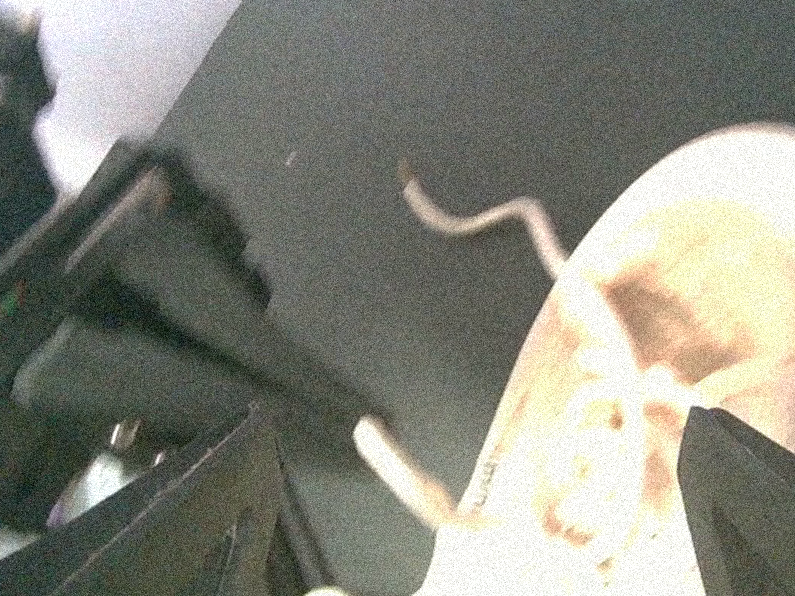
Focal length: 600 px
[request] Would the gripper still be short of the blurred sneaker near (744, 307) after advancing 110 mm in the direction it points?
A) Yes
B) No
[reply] B)
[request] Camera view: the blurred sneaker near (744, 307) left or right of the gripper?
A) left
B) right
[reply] B)
